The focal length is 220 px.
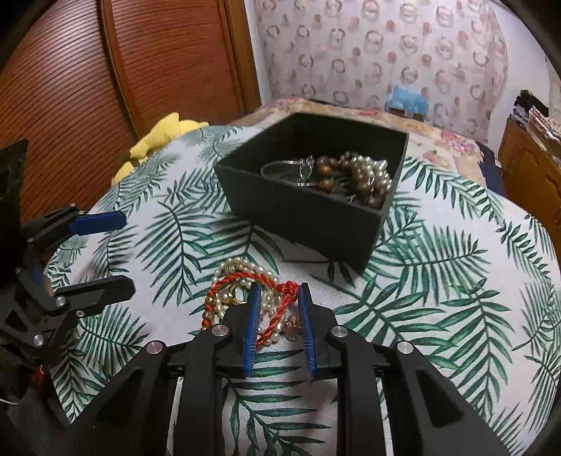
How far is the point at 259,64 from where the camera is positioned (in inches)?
68.05

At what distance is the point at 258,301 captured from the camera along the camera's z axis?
108mm

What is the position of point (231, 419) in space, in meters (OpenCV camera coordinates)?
(-0.028, 0.108, 0.092)

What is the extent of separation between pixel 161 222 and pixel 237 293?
13.3cm

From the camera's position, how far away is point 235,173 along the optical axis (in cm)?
14.7

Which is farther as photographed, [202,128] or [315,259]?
[202,128]

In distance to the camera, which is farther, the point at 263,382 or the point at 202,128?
the point at 202,128

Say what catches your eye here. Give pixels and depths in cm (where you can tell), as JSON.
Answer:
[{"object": "brown bead bracelet", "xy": [350, 175]}, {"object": "yellow plush toy", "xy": [157, 140], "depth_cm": 57.0}, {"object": "silver bangle", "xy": [280, 168]}, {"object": "red cord", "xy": [245, 291]}, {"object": "black box", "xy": [301, 210], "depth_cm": 13.5}]

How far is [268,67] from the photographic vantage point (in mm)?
1738

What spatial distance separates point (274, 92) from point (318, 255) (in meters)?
2.378

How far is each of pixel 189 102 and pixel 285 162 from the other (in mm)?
1014

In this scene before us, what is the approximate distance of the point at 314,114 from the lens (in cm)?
20.3

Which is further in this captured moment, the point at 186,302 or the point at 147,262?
the point at 147,262

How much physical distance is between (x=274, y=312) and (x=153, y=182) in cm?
27.2

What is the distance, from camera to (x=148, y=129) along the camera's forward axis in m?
0.753

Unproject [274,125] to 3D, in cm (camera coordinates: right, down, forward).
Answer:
(-0.5, -11.1, 19.4)

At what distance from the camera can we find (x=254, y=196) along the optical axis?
0.508 ft

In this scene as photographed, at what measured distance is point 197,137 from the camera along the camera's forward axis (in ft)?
1.192
